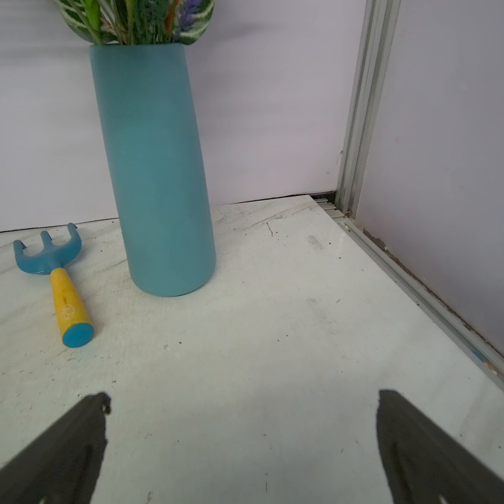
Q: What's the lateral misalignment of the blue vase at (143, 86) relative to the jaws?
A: left 0.071m
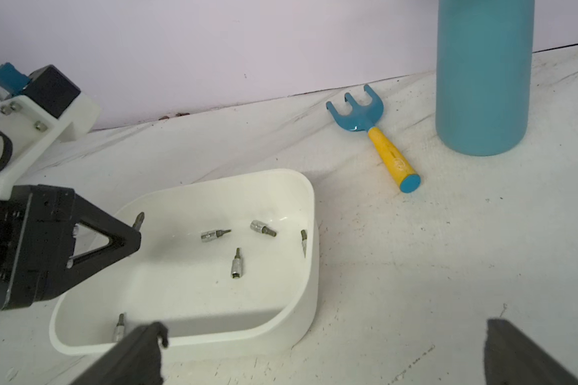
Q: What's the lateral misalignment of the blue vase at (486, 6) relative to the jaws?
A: right 0.141m
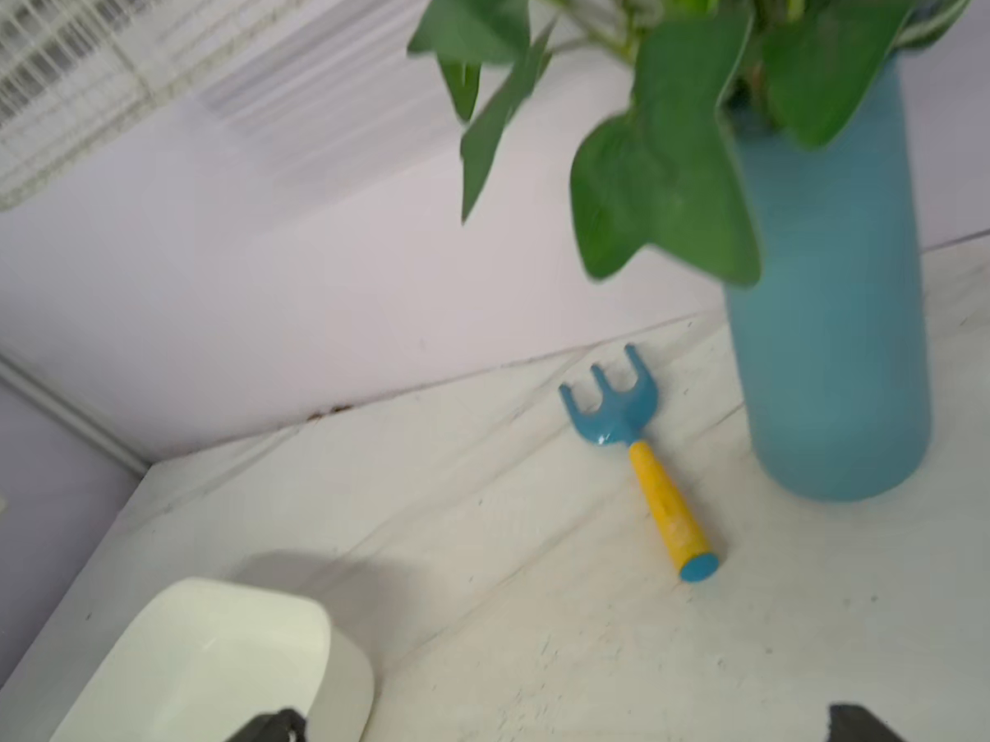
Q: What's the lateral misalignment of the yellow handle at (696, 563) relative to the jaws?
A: right 0.082m
